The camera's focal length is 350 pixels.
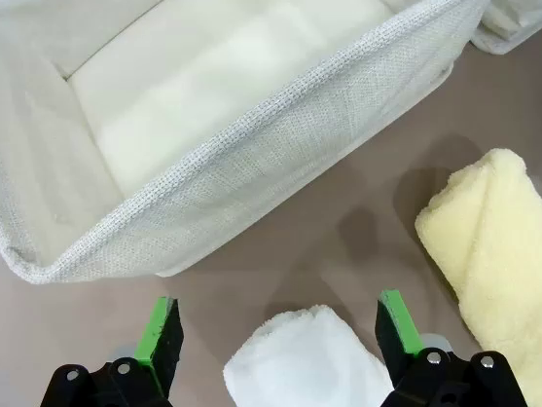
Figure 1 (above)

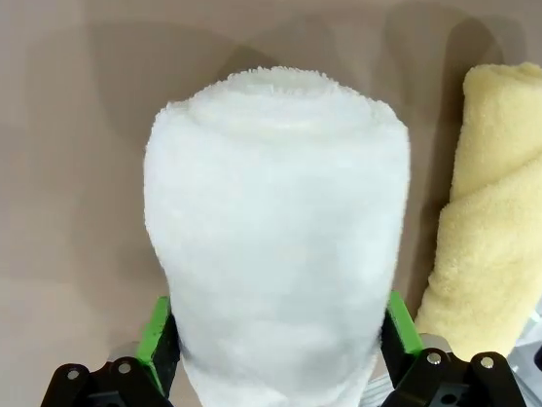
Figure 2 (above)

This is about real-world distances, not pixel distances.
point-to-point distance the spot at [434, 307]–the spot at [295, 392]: 134mm
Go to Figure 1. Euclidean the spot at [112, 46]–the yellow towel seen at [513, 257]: 349mm
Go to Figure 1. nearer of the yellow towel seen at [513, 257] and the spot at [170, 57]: the yellow towel seen at [513, 257]
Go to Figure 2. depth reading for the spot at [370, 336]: 109mm
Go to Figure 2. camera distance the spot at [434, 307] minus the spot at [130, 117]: 75mm
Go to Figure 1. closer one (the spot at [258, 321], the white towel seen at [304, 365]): the white towel seen at [304, 365]
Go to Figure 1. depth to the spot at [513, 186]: 161mm
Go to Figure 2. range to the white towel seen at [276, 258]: 85mm
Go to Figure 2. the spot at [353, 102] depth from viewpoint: 86mm
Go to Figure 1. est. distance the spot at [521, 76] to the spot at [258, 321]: 287mm
